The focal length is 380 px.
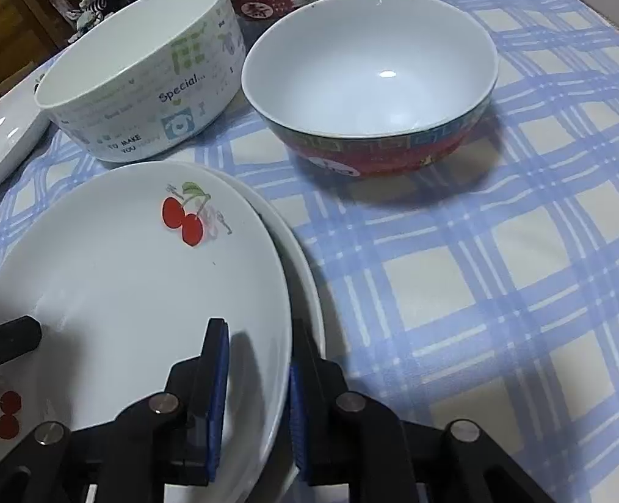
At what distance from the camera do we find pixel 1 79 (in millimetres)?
1026

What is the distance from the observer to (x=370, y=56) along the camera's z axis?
0.598 ft

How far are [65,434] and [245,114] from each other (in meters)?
0.202

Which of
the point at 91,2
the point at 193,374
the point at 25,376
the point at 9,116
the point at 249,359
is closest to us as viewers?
the point at 193,374

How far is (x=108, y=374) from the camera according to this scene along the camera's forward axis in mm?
148

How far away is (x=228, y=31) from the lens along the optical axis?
0.187 m

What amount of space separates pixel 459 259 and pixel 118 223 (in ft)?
0.530

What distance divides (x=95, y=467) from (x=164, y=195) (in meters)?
0.128

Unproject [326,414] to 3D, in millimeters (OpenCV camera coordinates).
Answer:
(5, 38, 82)

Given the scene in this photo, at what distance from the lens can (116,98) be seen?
0.534 feet

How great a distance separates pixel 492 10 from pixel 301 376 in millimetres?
293

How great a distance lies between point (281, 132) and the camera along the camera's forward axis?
13.6 cm

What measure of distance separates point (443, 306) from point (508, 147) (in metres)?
0.089

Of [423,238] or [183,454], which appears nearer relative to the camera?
[183,454]

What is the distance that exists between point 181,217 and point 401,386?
0.116 metres

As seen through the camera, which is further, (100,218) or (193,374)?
(100,218)

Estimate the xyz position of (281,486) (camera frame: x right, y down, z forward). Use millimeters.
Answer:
(-6, 73, 100)

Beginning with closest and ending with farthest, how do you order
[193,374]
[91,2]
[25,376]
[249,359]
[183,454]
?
1. [183,454]
2. [193,374]
3. [249,359]
4. [25,376]
5. [91,2]

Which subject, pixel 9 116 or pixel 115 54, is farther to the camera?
pixel 9 116

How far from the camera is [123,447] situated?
6.0cm

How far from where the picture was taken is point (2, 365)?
144 millimetres

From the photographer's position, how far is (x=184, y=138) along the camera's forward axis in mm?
206

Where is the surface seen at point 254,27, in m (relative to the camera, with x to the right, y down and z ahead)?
(-0.039, -0.182, 0.264)
